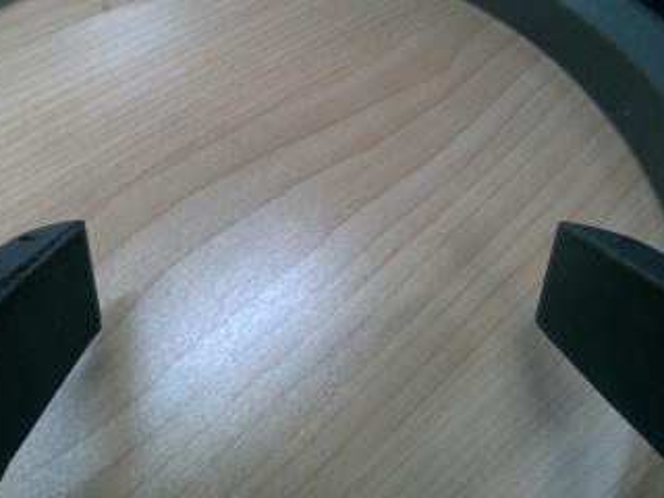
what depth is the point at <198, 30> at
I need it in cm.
approx. 14.6 cm
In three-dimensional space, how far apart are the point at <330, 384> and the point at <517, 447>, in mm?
approx. 43 mm
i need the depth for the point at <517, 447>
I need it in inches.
approx. 4.0 in
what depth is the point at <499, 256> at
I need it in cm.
approx. 12.3 cm
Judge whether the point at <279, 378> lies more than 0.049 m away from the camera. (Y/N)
Y
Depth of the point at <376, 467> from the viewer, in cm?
approx. 9.6 cm
